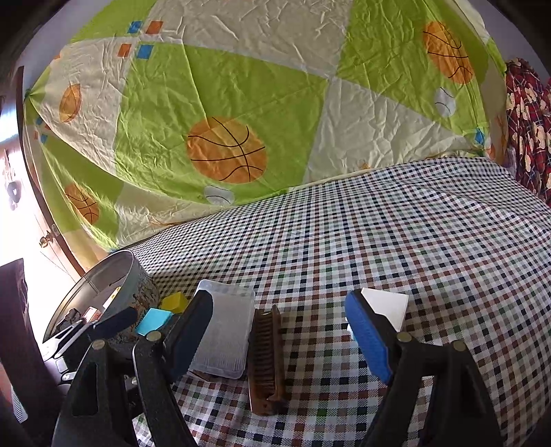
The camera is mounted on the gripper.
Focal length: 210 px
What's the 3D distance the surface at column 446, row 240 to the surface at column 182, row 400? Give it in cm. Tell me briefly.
About 31.6 cm apart.
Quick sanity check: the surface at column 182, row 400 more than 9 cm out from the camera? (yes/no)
Yes.
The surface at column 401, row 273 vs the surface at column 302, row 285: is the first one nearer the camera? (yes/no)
Yes.
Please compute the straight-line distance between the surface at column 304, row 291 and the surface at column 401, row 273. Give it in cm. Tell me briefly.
Close to 9.9 cm.
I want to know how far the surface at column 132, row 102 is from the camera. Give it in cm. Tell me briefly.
It's roughly 30.8 cm from the lens.
